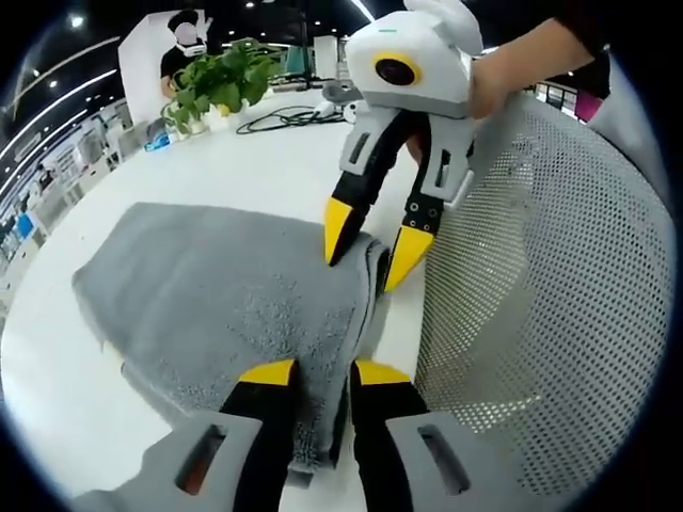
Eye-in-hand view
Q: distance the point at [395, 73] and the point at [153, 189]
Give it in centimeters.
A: 45 centimeters.
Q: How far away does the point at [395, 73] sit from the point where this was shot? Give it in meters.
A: 0.09 meters.
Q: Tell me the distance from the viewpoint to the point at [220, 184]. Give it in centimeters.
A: 29 centimeters.
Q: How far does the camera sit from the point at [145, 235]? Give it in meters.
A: 0.19 meters.
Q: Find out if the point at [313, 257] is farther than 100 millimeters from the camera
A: Yes.
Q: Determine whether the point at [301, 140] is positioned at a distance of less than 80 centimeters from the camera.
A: Yes.
